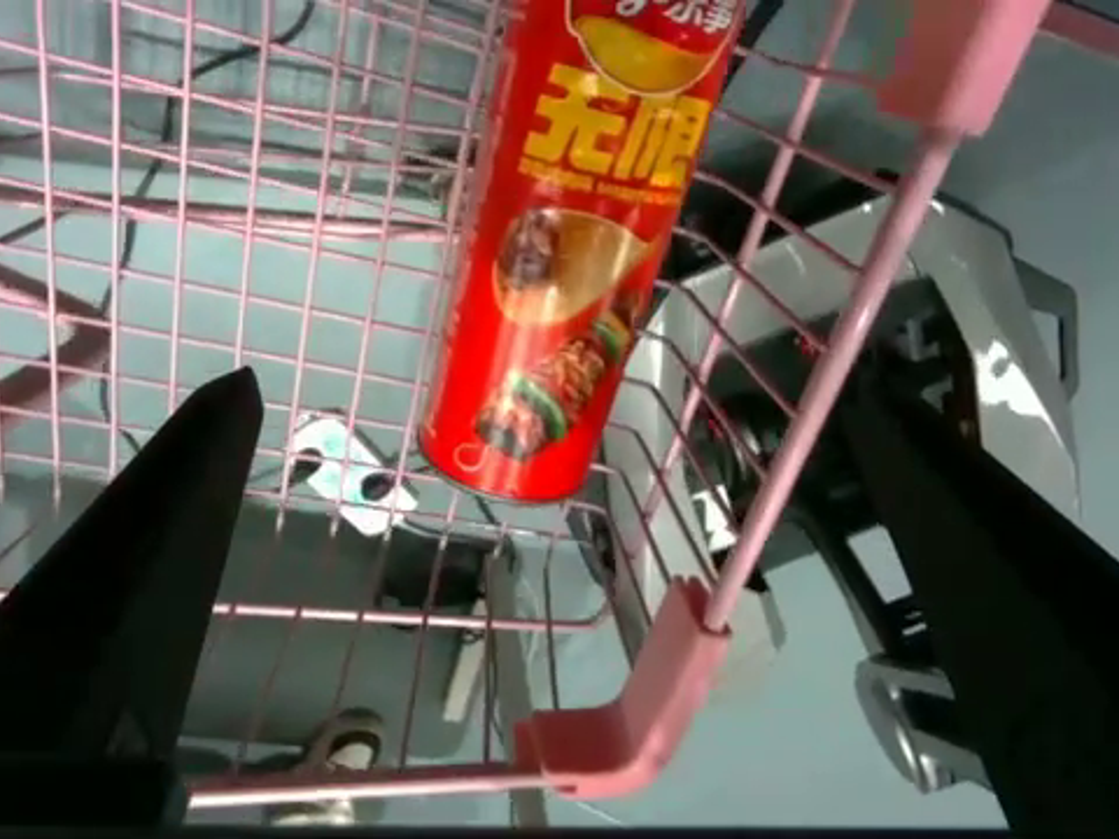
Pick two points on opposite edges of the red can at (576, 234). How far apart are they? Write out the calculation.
Real size: about 6.0 cm
Edges: (476, 203), (661, 261)
Apparent size = sqrt((661 - 476)^2 + (261 - 203)^2) = 194 px
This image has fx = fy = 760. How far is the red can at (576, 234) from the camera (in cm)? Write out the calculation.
Depth = focal length * real size / apparent size = 760 * 6.0 / 194 = 23.5 cm
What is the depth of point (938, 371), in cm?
89.7
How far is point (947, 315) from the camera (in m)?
0.812
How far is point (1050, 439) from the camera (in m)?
0.883
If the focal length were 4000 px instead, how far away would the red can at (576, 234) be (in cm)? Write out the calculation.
Depth = focal length * real size / apparent size = 4000 * 6.0 / 194 = 123.7 cm
